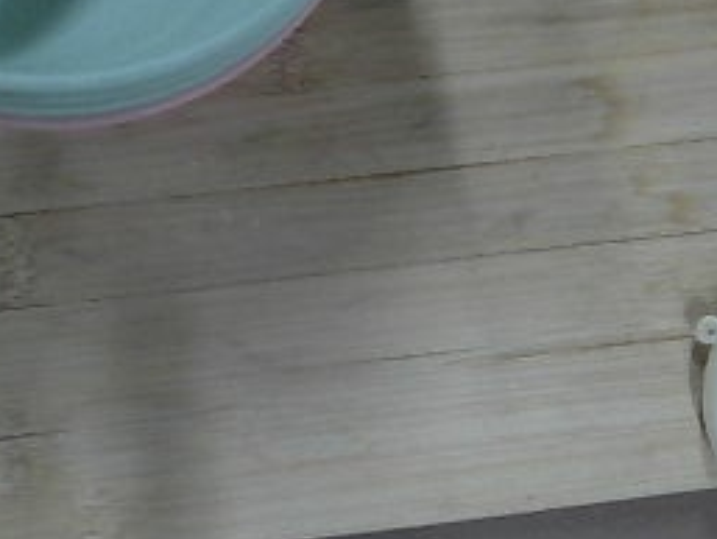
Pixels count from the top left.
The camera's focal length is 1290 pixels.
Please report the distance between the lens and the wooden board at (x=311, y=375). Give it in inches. 12.4 inches.
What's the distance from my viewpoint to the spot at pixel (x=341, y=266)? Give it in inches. 12.5 inches.
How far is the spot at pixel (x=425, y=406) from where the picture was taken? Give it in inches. 12.6 inches.
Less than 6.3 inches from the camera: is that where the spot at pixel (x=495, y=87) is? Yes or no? No.
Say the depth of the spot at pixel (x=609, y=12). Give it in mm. 328 millimeters.
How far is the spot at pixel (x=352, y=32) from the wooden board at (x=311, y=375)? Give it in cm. 8.5 centimeters.
